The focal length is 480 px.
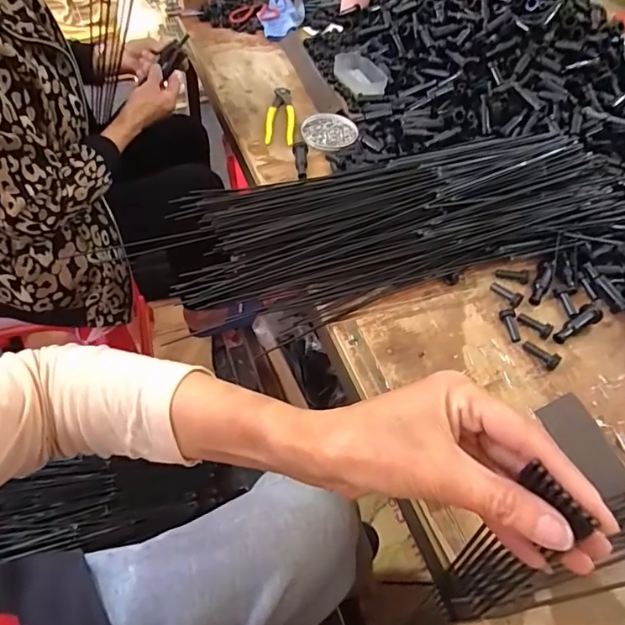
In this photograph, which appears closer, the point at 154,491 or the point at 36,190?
the point at 36,190

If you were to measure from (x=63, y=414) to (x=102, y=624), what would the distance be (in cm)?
22.3

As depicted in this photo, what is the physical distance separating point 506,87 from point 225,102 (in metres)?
0.47

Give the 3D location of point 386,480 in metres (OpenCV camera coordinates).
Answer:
(0.036, 0.081, 0.249)

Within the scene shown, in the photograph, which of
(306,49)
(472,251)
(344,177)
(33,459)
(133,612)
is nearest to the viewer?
(33,459)

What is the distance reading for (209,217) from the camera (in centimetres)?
60.1

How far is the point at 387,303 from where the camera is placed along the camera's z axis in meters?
0.57

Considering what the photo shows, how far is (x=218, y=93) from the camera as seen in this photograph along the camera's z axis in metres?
0.81

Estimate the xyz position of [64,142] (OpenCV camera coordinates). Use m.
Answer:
(-0.366, -0.254, 0.680)

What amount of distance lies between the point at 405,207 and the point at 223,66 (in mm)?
529

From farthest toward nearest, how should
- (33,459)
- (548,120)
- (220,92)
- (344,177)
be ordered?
(220,92) → (548,120) → (344,177) → (33,459)

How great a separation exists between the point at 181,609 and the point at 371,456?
311 mm

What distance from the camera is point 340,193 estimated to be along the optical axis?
629 millimetres

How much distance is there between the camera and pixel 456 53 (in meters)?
0.81

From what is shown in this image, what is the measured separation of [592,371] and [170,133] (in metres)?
0.88

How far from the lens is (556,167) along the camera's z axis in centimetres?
63.3

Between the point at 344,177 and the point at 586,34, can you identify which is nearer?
the point at 344,177

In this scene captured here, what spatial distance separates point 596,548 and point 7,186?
2.243 ft

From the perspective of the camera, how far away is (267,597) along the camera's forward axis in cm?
47.0

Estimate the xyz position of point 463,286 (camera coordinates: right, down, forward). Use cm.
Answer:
(18.3, -3.5, 59.3)

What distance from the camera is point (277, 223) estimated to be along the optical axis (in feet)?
1.95

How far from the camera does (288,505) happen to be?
49.0 centimetres

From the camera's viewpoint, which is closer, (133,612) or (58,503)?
(133,612)
